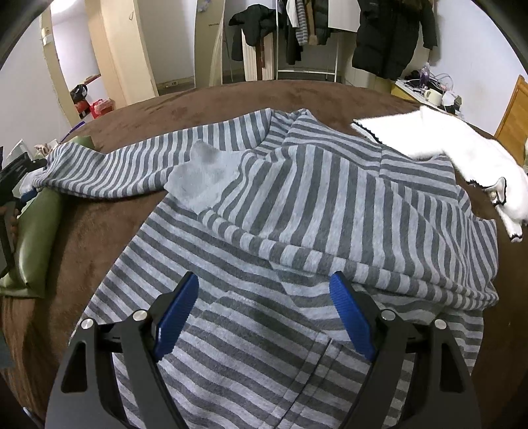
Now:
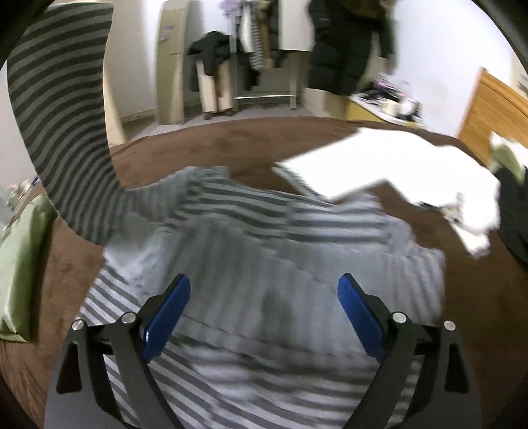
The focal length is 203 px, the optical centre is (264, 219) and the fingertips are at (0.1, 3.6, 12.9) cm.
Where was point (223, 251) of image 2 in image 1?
[333, 179]
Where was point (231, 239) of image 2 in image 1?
[341, 167]
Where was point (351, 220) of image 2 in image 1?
[434, 173]
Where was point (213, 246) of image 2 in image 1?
[322, 172]
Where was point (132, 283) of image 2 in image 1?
[202, 215]
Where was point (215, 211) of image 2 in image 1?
[311, 144]
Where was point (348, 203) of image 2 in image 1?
[426, 160]
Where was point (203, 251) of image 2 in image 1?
[311, 175]
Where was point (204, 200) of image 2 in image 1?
[293, 134]
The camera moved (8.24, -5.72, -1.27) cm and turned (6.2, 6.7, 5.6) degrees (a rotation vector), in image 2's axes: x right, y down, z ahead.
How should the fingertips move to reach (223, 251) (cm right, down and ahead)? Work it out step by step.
Same point in image 1: (333, 179)
Lens distortion: small
Without the rotation = (333, 179) rotated by (-6.2, -6.7, -5.6) degrees = (304, 197)
Shift in x = 304 - 223 = 81 px
Pixels from centre = 304 - 264 = 40 px
Depth = (focal length × move right - pixels from centre × move ahead) / shift = (203 × 8.24 - 40 × (-1.27)) / 81 = (1672.72 - (-50.8)) / 81 = 1723.52 / 81 = 21.3 cm
Right of the camera = (x - centre x) × depth / focal length = (223 - 264) × 21.3 / 203 = -4.3 cm
Down from the camera = (y - centre y) × depth / focal length = (251 - 219) × 21.3 / 203 = 3.4 cm
Offset = (right, down, depth) - fingertips = (-4.3, 3.4, 21.3) - (0.1, 3.6, 12.9) = (-4.4, -0.2, 8.4) cm
Between the fingers? no
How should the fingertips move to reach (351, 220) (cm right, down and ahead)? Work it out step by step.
Same point in image 1: (434, 173)
Lens distortion: too large to triangulate
Estimated depth ≈ 22.8 cm
Right of the camera ≈ 10.5 cm
Down from the camera ≈ 0.1 cm
Offset = (right, down, depth) - fingertips = (10.5, 0.1, 22.8) - (0.1, 3.6, 12.9) = (10.4, -3.5, 9.9) cm
Between the fingers? no
